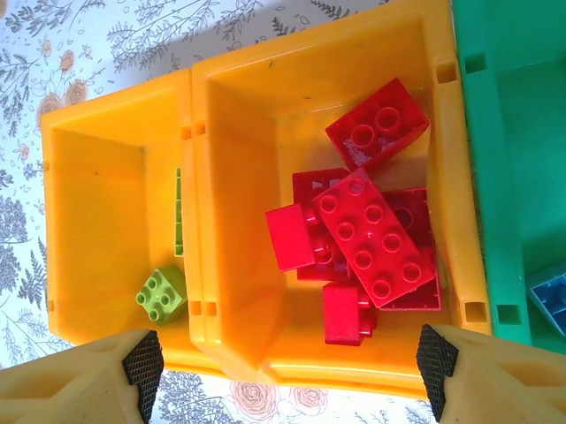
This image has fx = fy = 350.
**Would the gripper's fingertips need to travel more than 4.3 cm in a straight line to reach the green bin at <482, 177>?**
yes

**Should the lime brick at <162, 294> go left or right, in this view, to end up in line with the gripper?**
right

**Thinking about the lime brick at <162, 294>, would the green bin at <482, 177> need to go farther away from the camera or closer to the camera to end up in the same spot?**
farther

